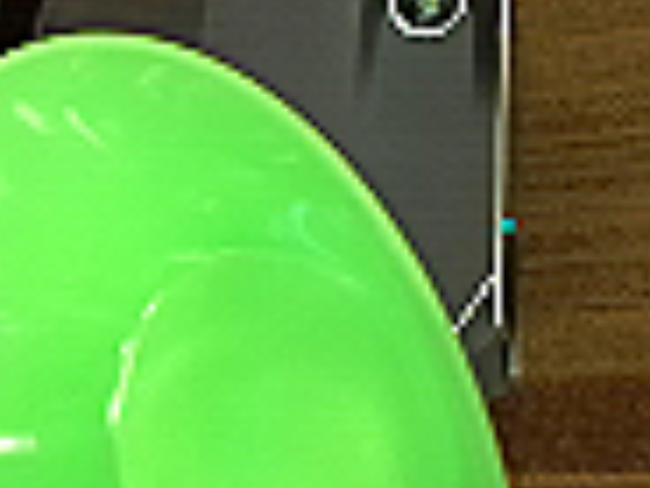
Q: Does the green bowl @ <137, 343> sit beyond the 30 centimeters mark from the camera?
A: no
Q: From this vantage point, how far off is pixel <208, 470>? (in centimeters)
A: It's roughly 17.9 centimeters from the lens.
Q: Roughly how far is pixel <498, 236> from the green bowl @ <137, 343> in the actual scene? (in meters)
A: Estimated: 0.267 meters.
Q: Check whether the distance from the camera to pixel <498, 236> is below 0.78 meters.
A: yes
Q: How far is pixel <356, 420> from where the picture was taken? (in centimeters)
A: 16.0 centimeters or so.
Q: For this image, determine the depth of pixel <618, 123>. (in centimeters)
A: Looks like 65.9 centimeters.
